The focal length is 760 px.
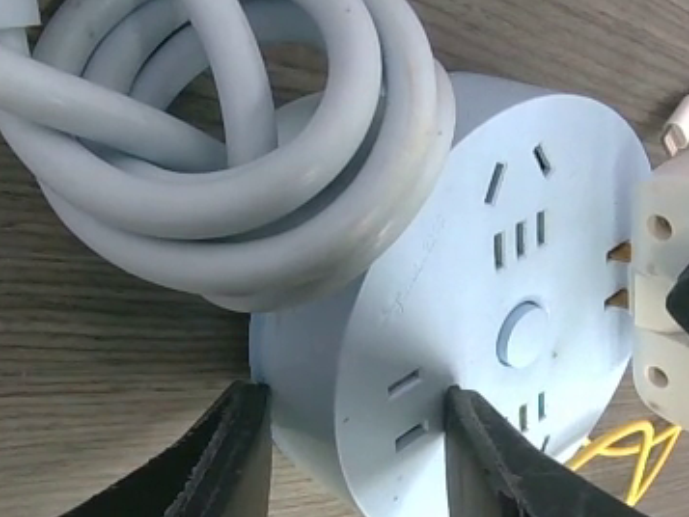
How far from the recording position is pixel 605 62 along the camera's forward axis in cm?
19.5

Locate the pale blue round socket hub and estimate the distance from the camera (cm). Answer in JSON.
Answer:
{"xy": [498, 325], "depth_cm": 14.8}

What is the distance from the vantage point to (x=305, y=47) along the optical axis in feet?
0.469

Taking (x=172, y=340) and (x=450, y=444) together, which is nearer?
(x=450, y=444)

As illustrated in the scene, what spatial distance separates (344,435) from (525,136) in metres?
0.062

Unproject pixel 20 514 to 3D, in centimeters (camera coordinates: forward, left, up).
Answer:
(13.5, 5.8, -4.6)

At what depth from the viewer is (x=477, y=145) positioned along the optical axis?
130mm

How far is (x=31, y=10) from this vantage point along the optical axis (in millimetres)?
99

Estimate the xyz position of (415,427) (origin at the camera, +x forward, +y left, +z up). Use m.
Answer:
(0.144, -0.014, -0.033)

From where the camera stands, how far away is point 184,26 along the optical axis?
0.117m

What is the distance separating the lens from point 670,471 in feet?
0.952

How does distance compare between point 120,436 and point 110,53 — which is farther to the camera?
point 120,436

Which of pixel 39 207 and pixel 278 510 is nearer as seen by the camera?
pixel 39 207

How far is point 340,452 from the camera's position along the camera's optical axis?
0.132 m

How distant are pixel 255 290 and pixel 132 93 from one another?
0.040m

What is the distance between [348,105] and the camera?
0.315 ft

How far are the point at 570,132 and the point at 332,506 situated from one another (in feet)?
0.339

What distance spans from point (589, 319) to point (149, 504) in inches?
4.49
